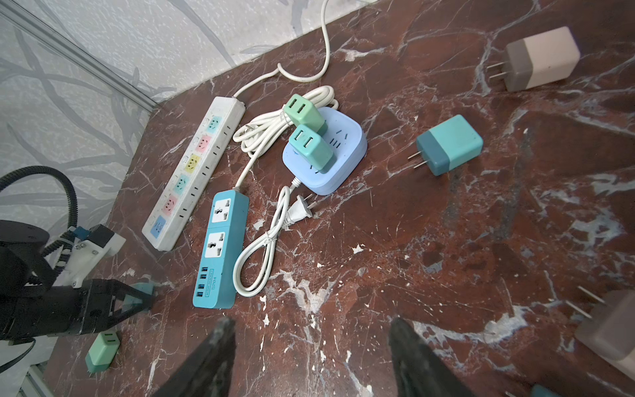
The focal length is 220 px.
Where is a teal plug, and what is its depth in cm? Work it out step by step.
Position in the image: (450, 144)
Edge pixels: (433, 127), (455, 167)
Size in the image = √((455 - 433)² + (167 - 127)²) = 46 px
Physical size ≈ 4.4 cm
Depth = focal length · physical size / size in the image = 220 · 4.4 / 46 = 21.0 cm
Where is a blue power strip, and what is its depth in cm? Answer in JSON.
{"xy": [215, 291], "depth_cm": 29.8}
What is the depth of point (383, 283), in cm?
23.2
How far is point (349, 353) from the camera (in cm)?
22.6
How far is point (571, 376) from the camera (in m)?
0.16
